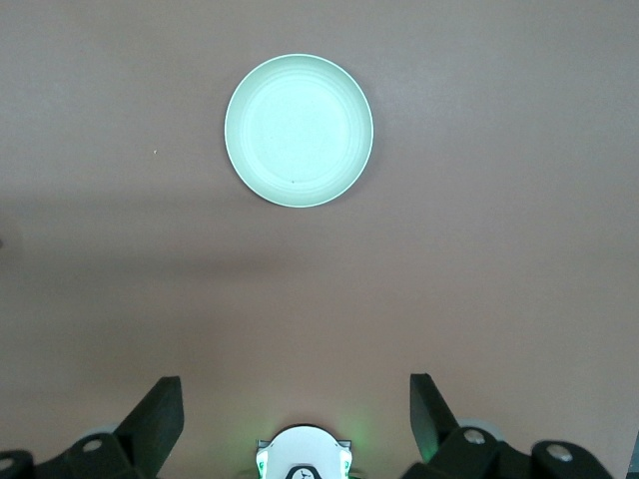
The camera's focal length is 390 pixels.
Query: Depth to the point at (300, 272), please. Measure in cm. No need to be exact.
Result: Roughly 67 cm.
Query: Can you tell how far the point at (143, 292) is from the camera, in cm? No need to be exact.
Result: Estimated at 67 cm.
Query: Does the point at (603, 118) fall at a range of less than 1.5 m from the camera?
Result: yep
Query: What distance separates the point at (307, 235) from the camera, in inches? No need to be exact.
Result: Looks like 26 in.
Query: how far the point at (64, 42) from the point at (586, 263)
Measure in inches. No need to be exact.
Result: Roughly 36 in.
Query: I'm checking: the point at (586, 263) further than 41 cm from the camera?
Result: yep
